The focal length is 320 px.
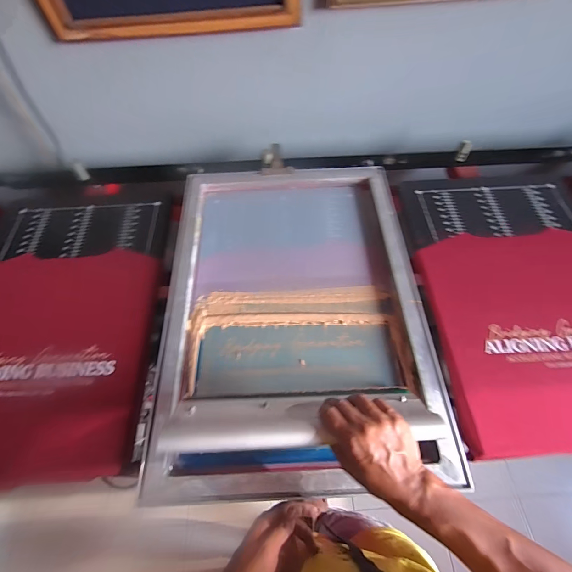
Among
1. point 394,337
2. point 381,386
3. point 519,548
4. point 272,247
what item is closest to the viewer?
point 519,548

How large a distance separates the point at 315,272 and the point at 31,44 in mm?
695

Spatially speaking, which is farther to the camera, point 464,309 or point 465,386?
point 464,309

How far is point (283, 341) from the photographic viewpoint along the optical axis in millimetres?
578

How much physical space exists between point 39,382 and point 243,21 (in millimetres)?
760

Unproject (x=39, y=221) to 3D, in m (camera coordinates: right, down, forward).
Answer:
(-0.567, -0.147, 0.729)

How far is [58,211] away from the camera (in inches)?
29.22

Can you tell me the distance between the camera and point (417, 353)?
1.759ft

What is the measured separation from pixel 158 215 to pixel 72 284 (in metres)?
0.23

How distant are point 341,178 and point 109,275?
0.56 metres

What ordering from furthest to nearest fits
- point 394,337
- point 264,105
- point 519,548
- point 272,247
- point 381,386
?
point 264,105
point 272,247
point 394,337
point 381,386
point 519,548

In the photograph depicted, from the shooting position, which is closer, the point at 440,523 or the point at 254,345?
the point at 440,523

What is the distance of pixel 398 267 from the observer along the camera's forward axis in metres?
0.62

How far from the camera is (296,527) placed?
42.4cm

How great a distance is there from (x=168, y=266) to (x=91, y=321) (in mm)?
177

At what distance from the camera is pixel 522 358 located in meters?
0.55

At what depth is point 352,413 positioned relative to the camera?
384 millimetres

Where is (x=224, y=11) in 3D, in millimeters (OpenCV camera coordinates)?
(-116, -515, 595)

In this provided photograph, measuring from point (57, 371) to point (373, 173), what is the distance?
0.76 metres

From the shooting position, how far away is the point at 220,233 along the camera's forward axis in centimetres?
70.3

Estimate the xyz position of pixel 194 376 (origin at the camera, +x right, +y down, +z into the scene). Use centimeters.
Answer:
(-15.8, 15.5, 54.7)

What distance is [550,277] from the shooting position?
0.61 metres

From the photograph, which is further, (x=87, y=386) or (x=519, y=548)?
(x=87, y=386)
